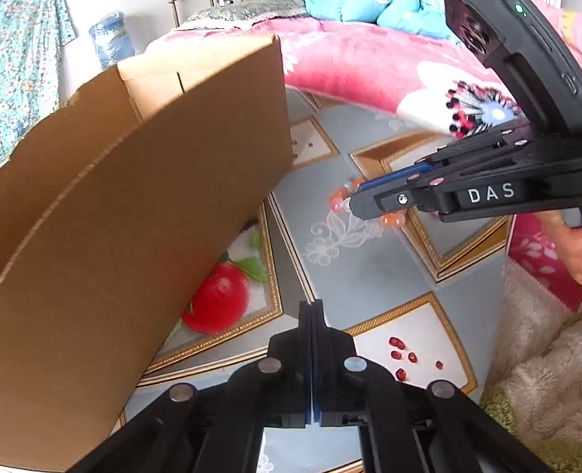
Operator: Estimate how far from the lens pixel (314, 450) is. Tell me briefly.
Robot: Estimated at 4.3 inches.
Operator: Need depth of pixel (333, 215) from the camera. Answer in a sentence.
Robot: It's 7.8 inches away.
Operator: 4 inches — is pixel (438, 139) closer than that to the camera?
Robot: No
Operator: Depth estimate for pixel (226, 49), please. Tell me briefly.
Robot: Depth: 6.7 inches.
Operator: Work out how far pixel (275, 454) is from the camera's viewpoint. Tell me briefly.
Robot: About 4.3 inches from the camera.
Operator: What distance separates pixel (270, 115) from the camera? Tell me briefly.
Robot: Roughly 6.9 inches from the viewpoint.
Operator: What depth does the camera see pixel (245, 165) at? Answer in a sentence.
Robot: I'd estimate 6.8 inches.
